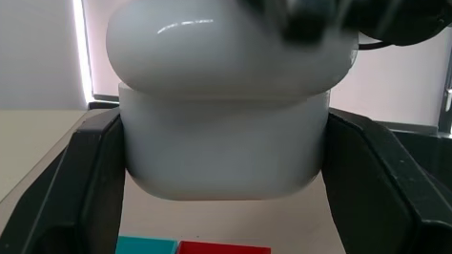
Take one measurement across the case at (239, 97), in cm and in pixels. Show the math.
Real size ~ 4.8 cm
Edge pixels: (119, 97), (329, 97)
Size in pixels = 329 - 119 = 210 px
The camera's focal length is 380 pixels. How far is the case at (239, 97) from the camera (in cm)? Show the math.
Depth = focal length * real size / size in pixels = 380 * 4.8 / 210 = 8.7 cm
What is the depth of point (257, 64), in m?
0.072
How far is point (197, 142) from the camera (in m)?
0.085
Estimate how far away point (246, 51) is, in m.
0.071
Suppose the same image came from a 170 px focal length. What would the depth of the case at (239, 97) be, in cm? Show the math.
Depth = focal length * real size / size in pixels = 170 * 4.8 / 210 = 3.9 cm
